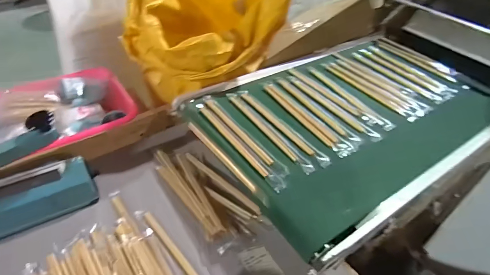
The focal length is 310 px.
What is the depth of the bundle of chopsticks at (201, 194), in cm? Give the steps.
Endpoints: (153, 153), (250, 235)
Real size ≈ 24.9 cm
Size in pixels = √((250 − 153)² + (235 − 153)²) = 127 px
Depth = focal length × real size / size in pixels = 310 × 24.9 / 127 = 60.8 cm
